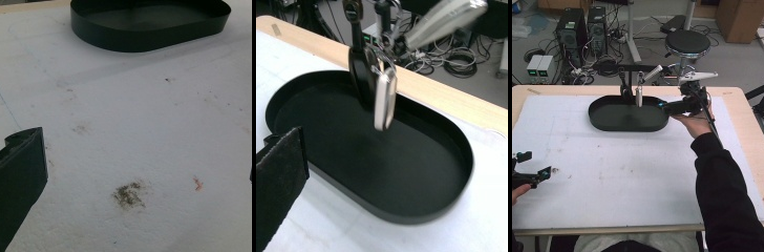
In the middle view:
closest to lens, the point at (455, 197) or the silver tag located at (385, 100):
the silver tag located at (385, 100)
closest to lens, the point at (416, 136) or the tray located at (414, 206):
the tray located at (414, 206)
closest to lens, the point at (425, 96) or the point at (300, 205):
the point at (300, 205)
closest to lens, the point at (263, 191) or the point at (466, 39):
the point at (263, 191)
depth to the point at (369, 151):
11.9 in
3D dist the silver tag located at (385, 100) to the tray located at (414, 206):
5.0 in
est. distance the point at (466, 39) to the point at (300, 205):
62.5 in
